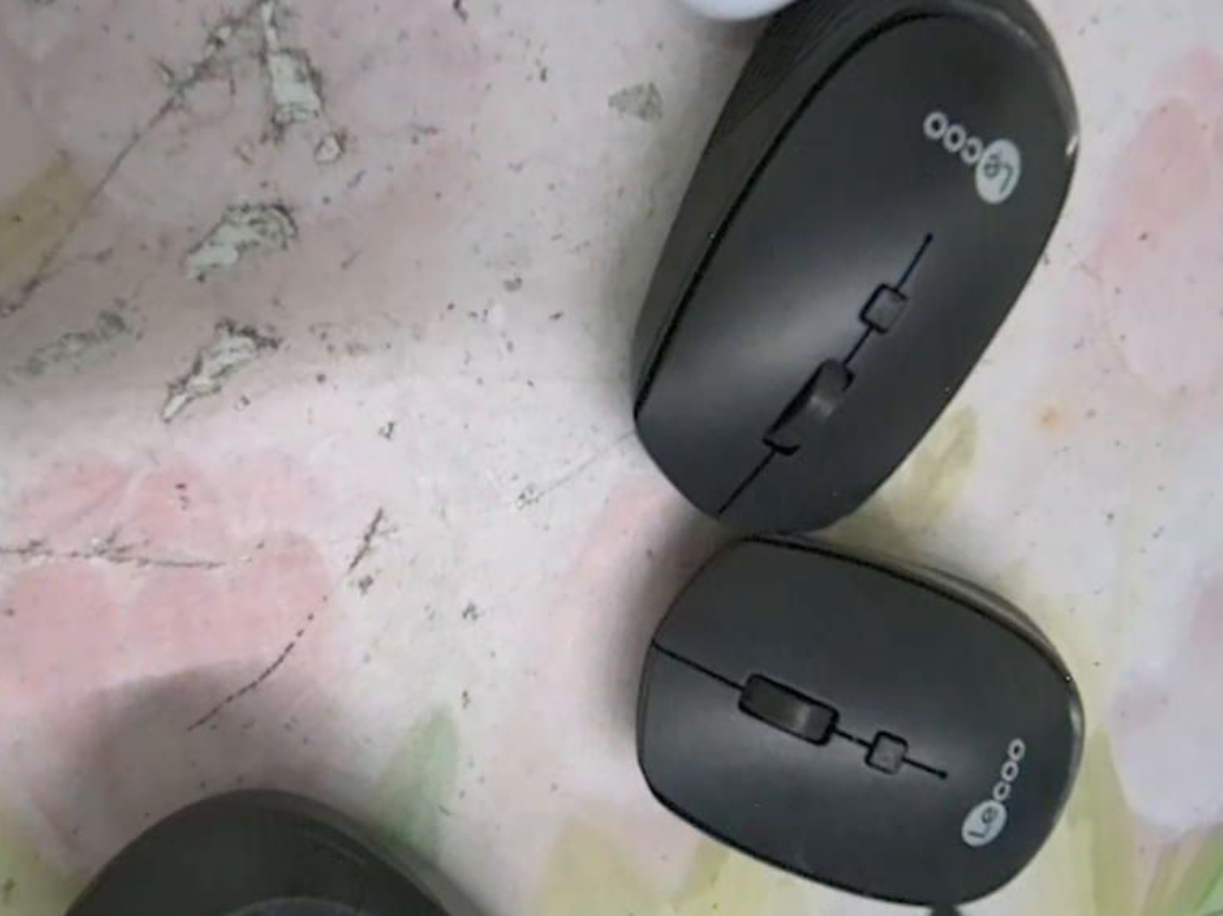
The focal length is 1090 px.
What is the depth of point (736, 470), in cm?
18.6
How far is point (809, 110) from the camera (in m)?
0.17
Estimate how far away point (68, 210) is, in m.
0.16
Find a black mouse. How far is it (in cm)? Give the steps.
Location: (883, 174)
Edges: (701, 158), (1002, 320)
Apparent span = sqrt((1002 - 701)^2 + (320 - 158)^2) = 342 px
True span: about 5.8 cm
Depth = focal length * true span / apparent span = 1090 * 5.8 / 342 = 18.5 cm
